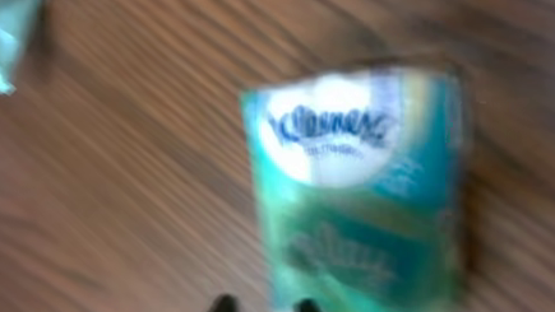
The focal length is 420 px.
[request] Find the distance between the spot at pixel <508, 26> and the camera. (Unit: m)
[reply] Roughly 0.102 meters.
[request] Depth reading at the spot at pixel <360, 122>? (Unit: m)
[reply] Approximately 0.095 meters.
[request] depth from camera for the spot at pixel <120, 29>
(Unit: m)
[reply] It's about 0.155 meters away.
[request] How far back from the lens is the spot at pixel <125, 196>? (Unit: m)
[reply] The spot at pixel <125, 196> sits about 0.174 meters away.
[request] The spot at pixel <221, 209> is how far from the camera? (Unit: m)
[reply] 0.154 meters, roughly.
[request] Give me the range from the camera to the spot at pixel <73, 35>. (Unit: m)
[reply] 0.166 meters, roughly.
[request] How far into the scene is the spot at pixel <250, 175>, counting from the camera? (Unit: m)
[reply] About 0.145 meters.
